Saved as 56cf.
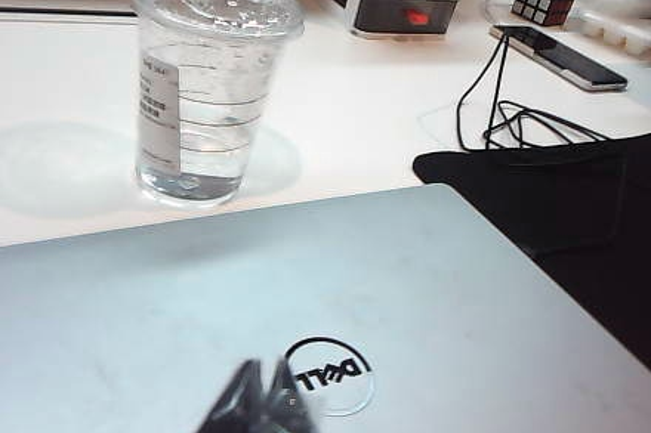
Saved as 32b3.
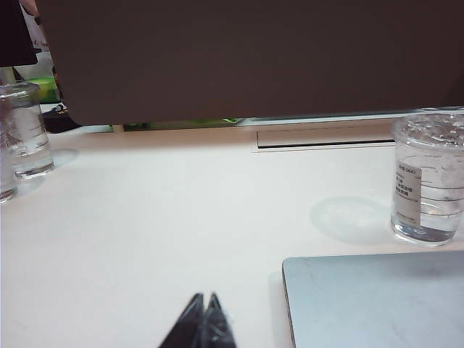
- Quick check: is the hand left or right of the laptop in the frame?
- Left
